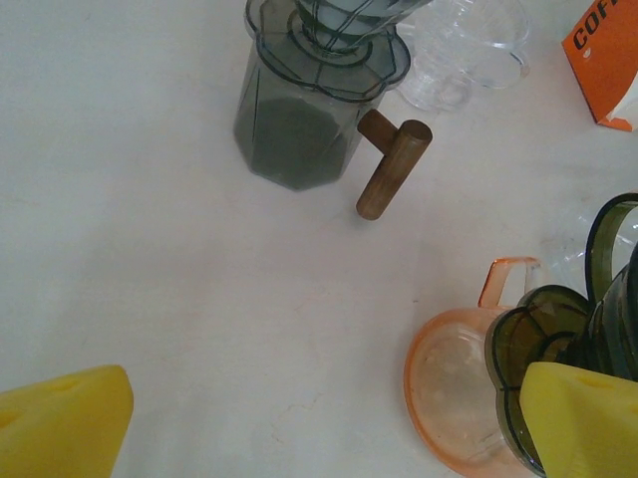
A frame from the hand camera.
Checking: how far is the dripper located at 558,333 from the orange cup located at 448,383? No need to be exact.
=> Best guess: 9 cm.
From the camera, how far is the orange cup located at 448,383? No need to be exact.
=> It's about 26 cm away.
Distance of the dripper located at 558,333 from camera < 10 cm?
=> no
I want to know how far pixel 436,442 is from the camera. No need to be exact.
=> It's about 24 cm away.
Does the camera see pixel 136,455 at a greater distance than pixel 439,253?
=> no
